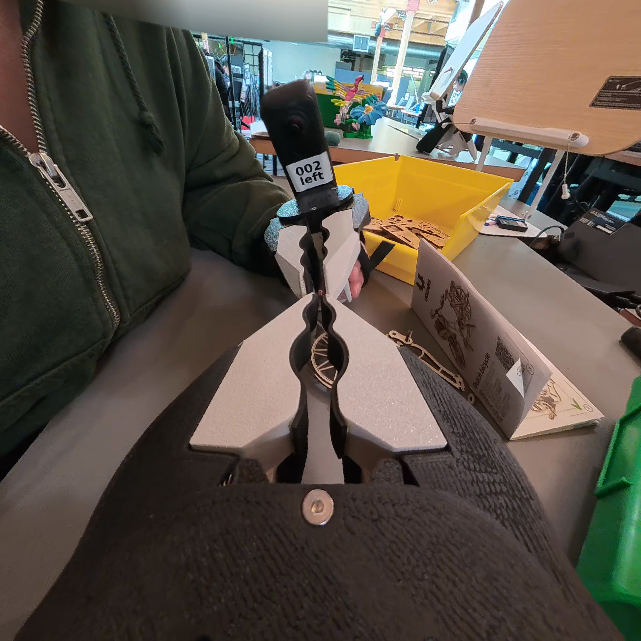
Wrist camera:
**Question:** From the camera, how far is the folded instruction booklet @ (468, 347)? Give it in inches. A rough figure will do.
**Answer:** Estimated at 9 inches.

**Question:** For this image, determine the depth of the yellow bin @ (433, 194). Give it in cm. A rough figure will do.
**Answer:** Estimated at 52 centimeters.

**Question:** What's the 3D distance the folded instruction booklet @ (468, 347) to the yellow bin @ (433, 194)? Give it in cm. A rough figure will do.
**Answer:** 41 centimeters or so.

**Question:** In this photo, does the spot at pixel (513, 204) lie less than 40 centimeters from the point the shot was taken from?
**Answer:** no

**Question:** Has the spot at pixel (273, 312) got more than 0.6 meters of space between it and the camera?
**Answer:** no

